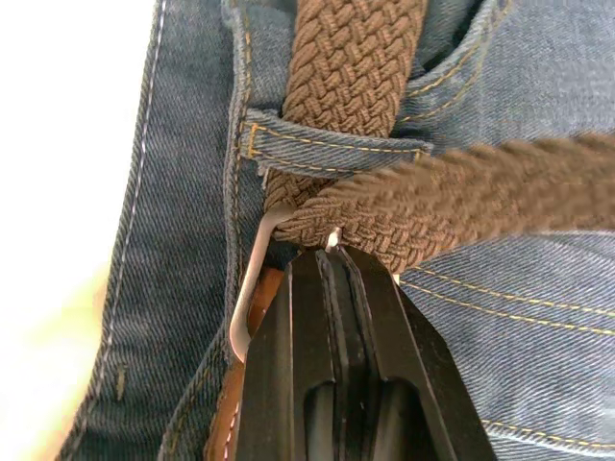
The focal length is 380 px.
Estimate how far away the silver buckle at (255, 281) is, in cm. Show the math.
True span ≈ 3.7 cm
Edge pixels: (233, 349), (281, 204)
Span in pixels = √((281 − 233)² + (349 − 204)²) = 153 px
Depth = focal length × true span / span in pixels = 380 × 3.7 / 153 = 9.2 cm
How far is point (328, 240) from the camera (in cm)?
9.2
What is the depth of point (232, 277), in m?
0.101
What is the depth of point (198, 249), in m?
0.105
